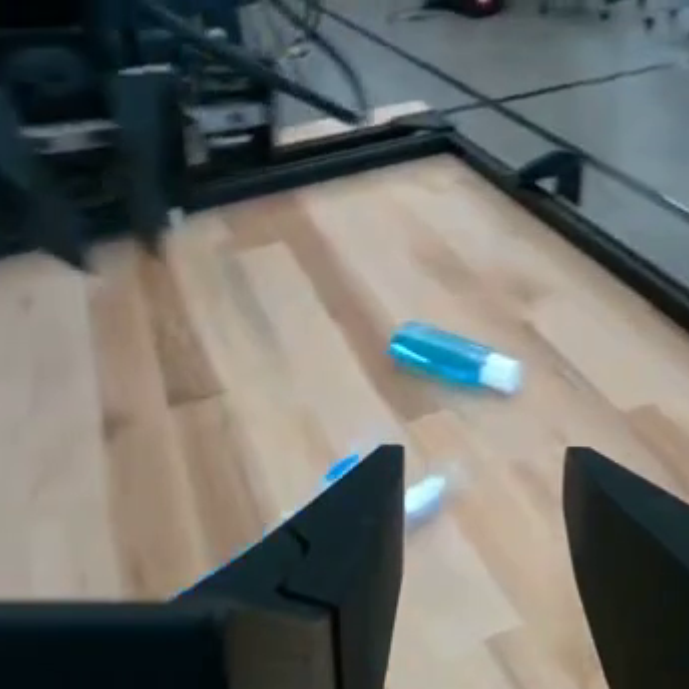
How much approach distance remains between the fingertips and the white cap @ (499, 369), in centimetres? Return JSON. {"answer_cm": 30.2}
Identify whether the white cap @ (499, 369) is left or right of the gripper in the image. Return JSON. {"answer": "right"}
